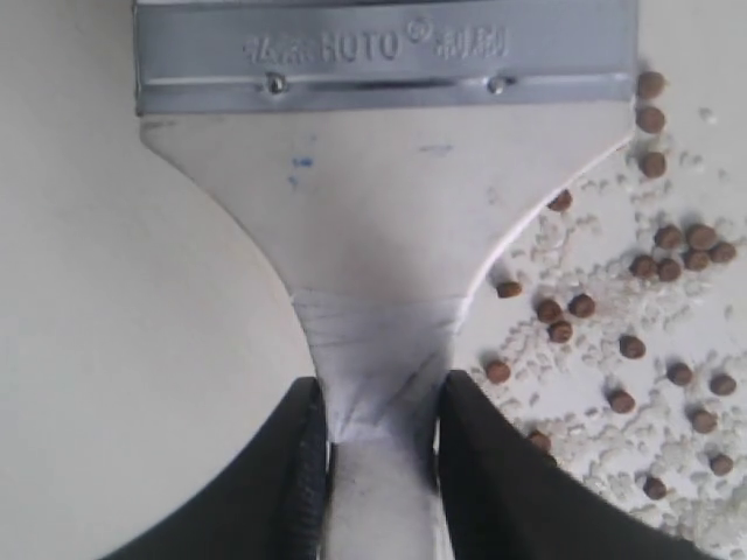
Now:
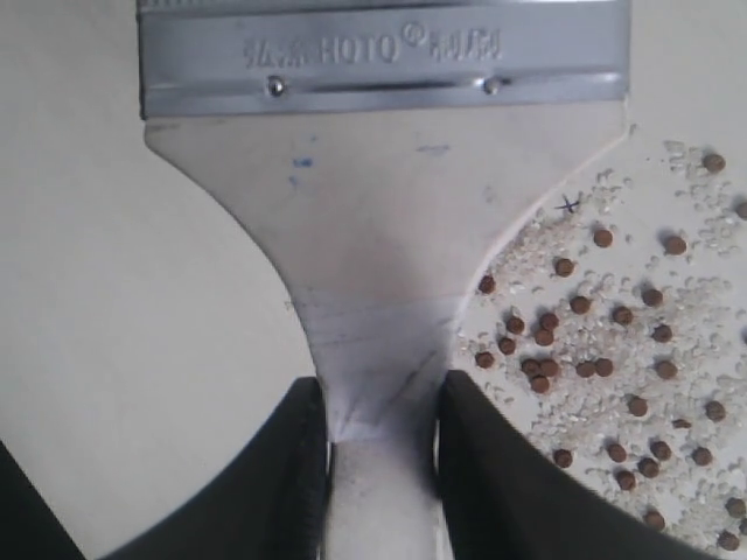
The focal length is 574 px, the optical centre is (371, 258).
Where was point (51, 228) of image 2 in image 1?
[41, 424]
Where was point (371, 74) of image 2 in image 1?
moved
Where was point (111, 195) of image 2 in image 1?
[154, 387]
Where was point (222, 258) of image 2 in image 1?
hidden
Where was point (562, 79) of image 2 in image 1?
moved
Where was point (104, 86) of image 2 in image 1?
[157, 225]
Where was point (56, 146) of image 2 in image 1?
[58, 304]
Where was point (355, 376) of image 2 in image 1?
moved
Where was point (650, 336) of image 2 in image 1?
out of view
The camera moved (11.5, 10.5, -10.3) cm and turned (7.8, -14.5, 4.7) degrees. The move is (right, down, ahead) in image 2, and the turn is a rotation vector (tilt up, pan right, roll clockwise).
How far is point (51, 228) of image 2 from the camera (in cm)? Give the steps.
Match in image 1: (41, 424)
Lens distortion: small
With the camera's turn undone = (41, 424) rotated by (-7.8, 14.5, -4.7) degrees = (218, 511)
Parallax in y = 511 - 228 = 283 px
Pixels from centre = 511 - 258 = 253 px
Depth = (focal length * move down - pixels from centre * move ahead) / parallax = (574 * 10.5 - 253 * (-10.3)) / 283 = (6027 - (-2605.9)) / 283 = 8632.9 / 283 = 30.5 cm
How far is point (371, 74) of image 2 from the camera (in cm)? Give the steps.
Match in image 1: it moved, so can't triangulate
Estimated depth ≈ 10.3 cm
